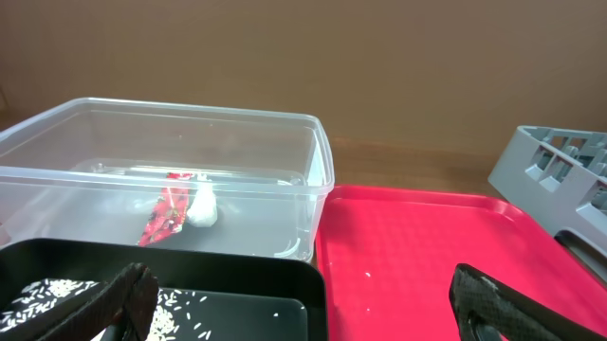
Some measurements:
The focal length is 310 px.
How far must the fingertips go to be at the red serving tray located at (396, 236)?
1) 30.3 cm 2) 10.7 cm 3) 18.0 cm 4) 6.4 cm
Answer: 1) 30.3 cm
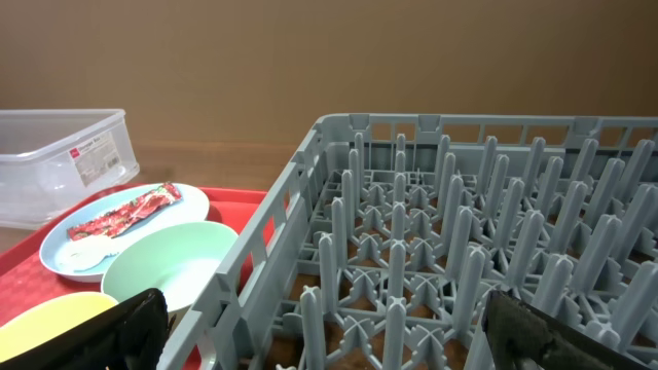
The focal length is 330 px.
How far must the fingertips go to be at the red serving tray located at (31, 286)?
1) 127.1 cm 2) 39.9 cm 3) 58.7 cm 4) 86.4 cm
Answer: 2) 39.9 cm
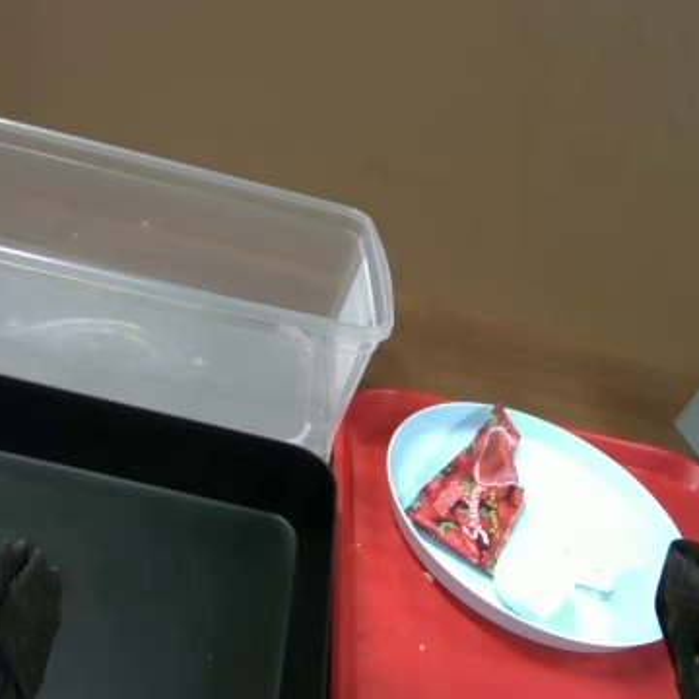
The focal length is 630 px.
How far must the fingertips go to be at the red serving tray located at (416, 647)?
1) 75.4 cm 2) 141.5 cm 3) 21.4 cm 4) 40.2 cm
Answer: 3) 21.4 cm
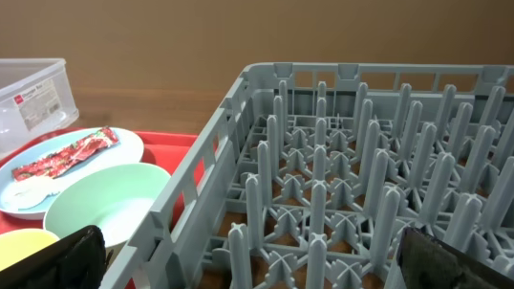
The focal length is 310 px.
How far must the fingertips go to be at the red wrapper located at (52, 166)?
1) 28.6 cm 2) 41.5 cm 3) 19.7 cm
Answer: 2) 41.5 cm
